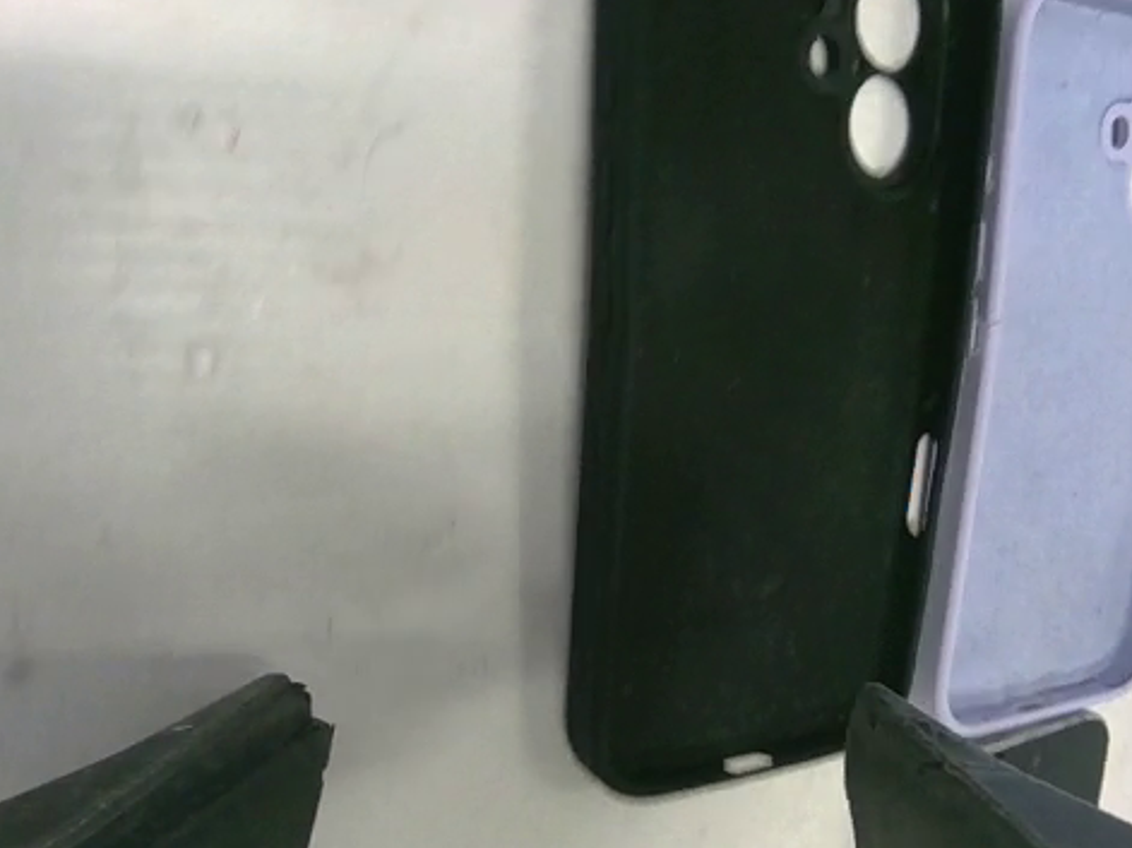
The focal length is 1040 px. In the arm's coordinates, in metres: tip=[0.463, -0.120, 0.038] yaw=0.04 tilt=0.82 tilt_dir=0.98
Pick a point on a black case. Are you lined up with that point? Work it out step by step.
Black case: at (782, 267)
Spot straight below the gripper: (492, 648)
Gap right in the image ≈ 0.053 m
Gap up in the image ≈ 0.061 m
Image right, in the arm's axes = (cos(yaw), sin(yaw)) = (cos(0.04), sin(0.04)) = (0.999, 0.040)
Image up, in the arm's axes = (-sin(yaw), cos(yaw)) = (-0.040, 0.999)
Move = gap right × image right + gap up × image up = 0.053 × (0.999, 0.040) + 0.061 × (-0.040, 0.999) = (0.051, 0.063) m
Target = tip + move = (0.463, -0.120) + (0.051, 0.063) = (0.514, -0.057) m
Distance to move = √(0.051² + 0.063²) = 0.081 m
Lined up (within 0.02 m)? 0.081 ≥ 0.02, so no
